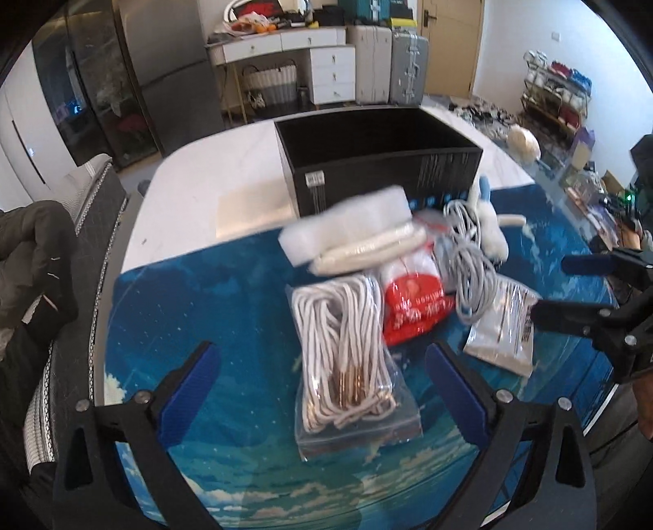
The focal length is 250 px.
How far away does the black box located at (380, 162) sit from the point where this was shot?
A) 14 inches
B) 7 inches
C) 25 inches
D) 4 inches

B)

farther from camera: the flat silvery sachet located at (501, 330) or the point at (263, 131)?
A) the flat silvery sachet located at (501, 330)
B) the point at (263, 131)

B)

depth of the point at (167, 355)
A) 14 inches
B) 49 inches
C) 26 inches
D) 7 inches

D)

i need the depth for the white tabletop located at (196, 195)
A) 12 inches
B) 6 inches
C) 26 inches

A)

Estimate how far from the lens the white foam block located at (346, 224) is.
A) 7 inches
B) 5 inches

A)

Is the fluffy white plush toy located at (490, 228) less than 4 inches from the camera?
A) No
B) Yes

A)

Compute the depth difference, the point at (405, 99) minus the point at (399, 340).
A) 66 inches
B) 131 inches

A)

